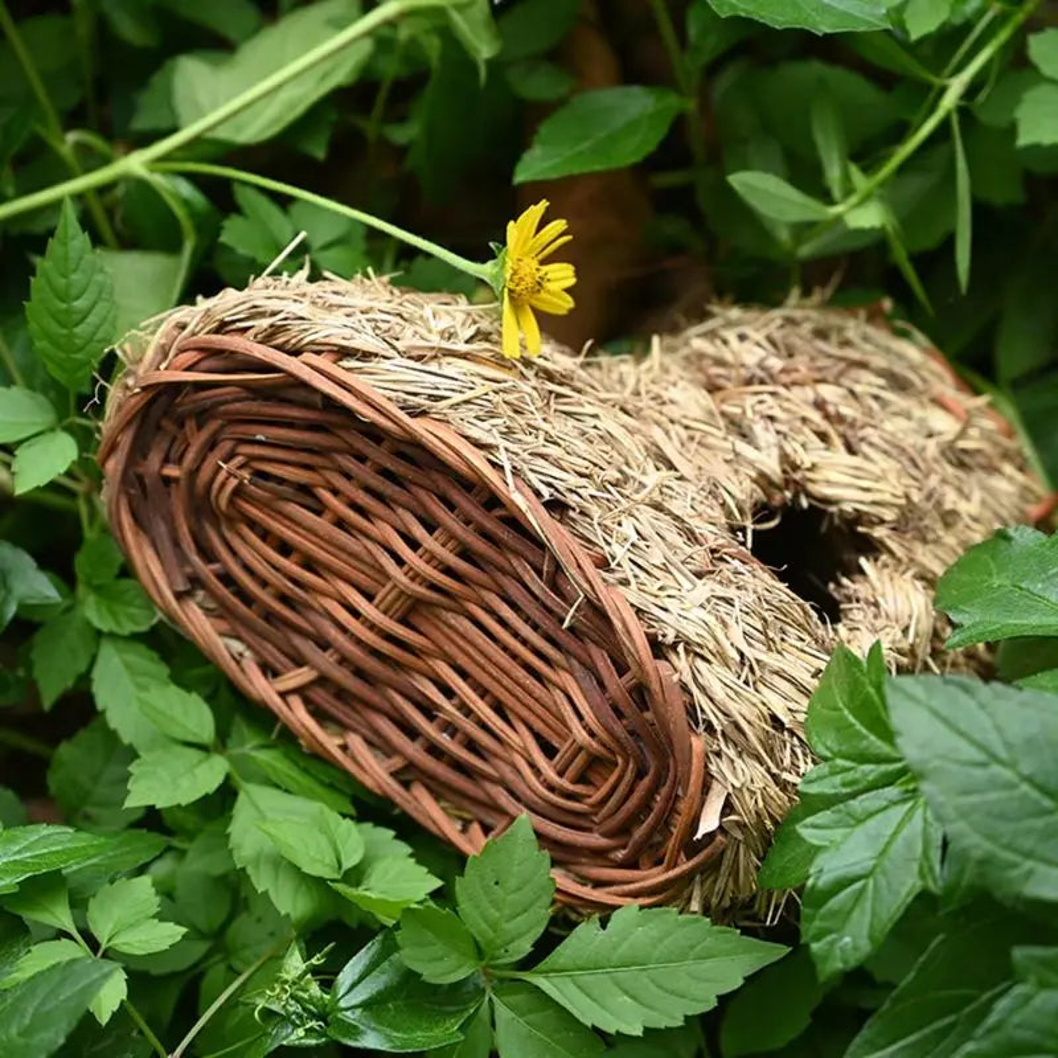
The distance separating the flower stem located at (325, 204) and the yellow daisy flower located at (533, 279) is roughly 2.2 inches.
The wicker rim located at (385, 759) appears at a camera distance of 15.8 inches.
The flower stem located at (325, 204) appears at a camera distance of 16.4 inches.
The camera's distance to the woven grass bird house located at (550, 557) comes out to 14.4 inches.
